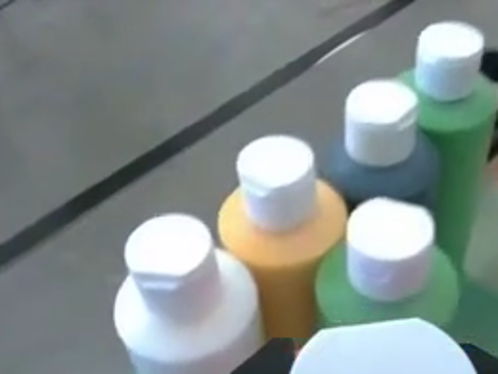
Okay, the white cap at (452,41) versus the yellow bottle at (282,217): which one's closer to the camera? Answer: The yellow bottle.
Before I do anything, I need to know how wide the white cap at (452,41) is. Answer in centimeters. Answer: 2.8cm.
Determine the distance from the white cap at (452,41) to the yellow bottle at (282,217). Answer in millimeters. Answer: 114mm.
